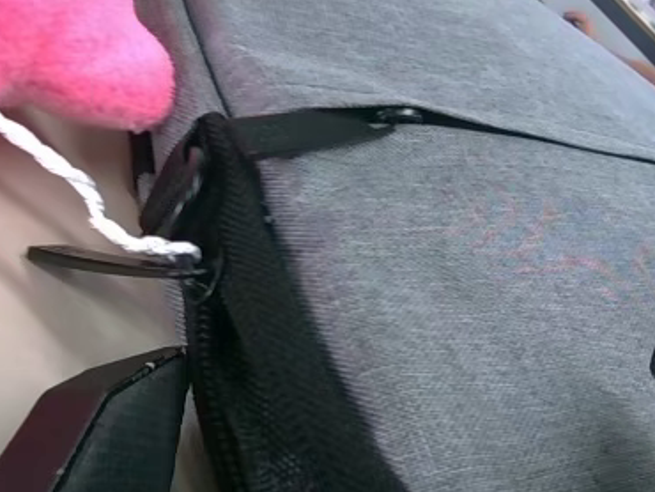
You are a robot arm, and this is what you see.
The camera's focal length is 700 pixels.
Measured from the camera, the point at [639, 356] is 12.1 centimeters away.
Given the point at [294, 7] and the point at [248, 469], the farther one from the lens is the point at [294, 7].
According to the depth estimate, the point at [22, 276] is 11.4 centimeters from the camera.
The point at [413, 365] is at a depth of 9.5 centimeters.
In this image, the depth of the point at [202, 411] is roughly 9.4 centimeters.
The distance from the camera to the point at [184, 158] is 10.9 centimeters.
